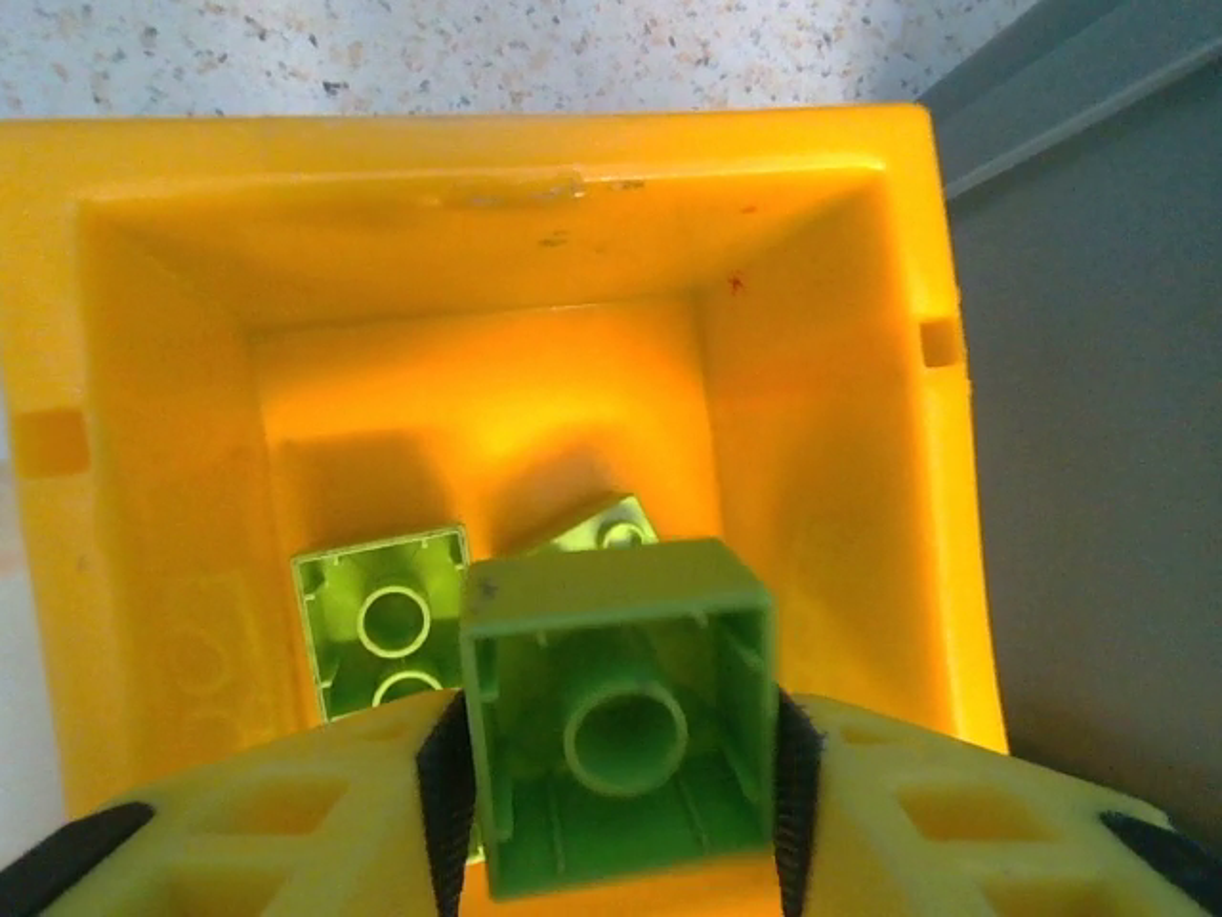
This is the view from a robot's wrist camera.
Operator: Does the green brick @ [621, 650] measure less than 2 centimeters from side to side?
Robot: no
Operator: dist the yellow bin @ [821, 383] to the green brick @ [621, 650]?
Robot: Around 6.3 centimeters, point to point.
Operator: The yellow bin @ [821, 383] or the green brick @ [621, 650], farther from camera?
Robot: The yellow bin is the farther one.
